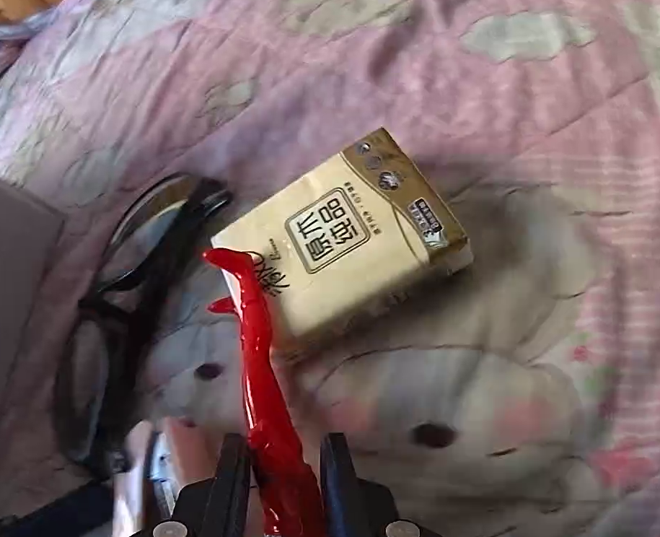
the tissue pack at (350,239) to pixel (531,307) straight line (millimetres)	62
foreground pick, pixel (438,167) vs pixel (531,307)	pixel (531,307)
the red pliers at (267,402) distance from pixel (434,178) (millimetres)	102
